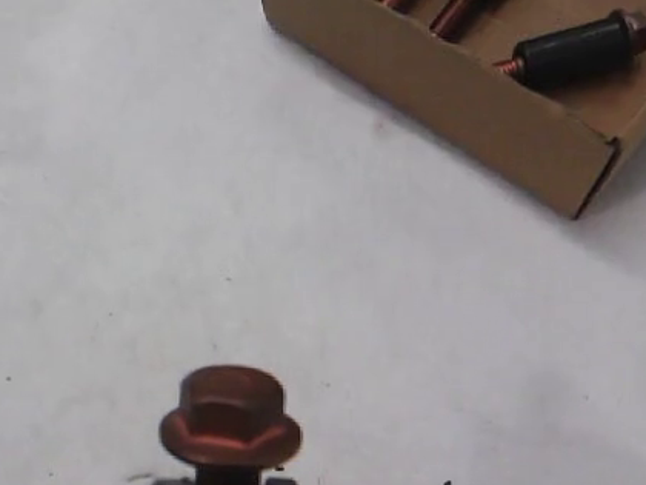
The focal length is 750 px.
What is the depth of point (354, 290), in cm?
28.3
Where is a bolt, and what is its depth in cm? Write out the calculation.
Location: (602, 46)
Endpoints: (568, 29), (584, 78)
Span in the image = sqrt((584 - 568)**2 + (78 - 29)**2) = 52 px
Real span ~ 1.8 cm
Distance = focal length * real span / span in the image = 750 * 1.8 / 52 = 26.0 cm
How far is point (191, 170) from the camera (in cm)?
30.8
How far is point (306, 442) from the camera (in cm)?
26.9
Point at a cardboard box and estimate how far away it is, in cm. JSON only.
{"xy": [560, 143], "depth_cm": 24.3}
